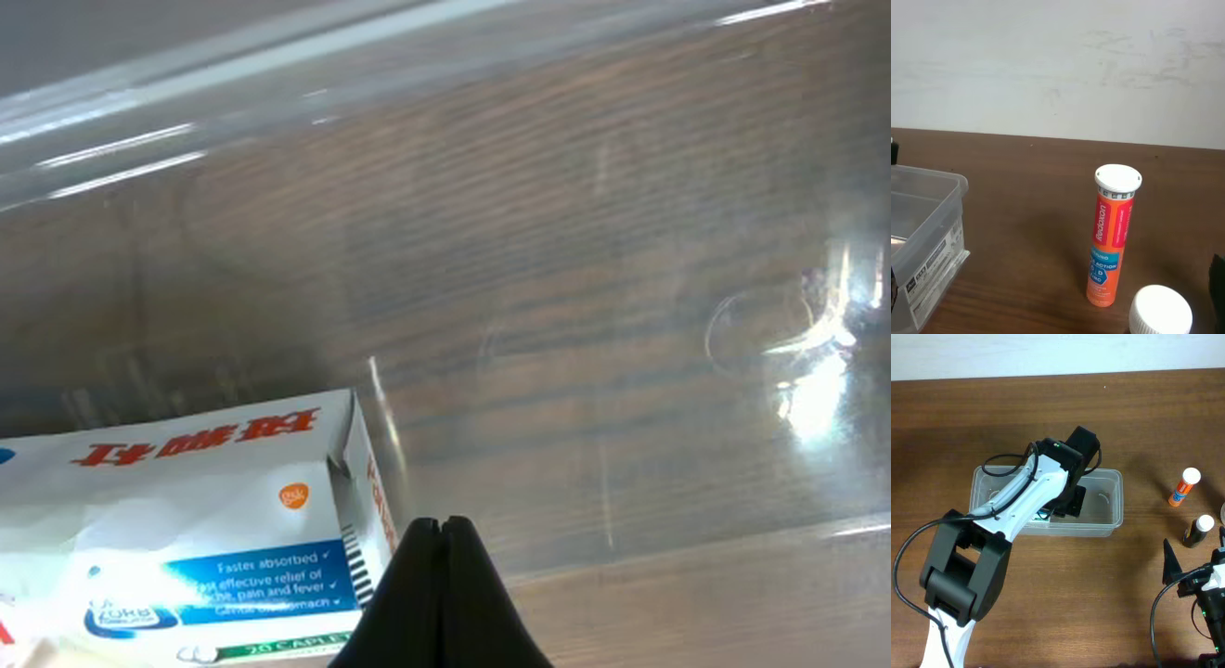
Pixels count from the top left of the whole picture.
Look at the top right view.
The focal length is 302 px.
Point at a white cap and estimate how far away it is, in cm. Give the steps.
Location: (1161, 312)
Edge pixels: (1129, 309), (1190, 309)
Size in the image = 1190 − 1129 = 61 px
Real size ≈ 3.0 cm
Depth = focal length × real size / size in the image = 302 × 3.0 / 61 = 14.9 cm
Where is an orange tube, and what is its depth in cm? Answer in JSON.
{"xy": [1113, 236], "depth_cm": 23.7}
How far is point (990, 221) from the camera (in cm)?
38.9
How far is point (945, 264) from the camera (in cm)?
28.0
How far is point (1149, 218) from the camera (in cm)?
39.5
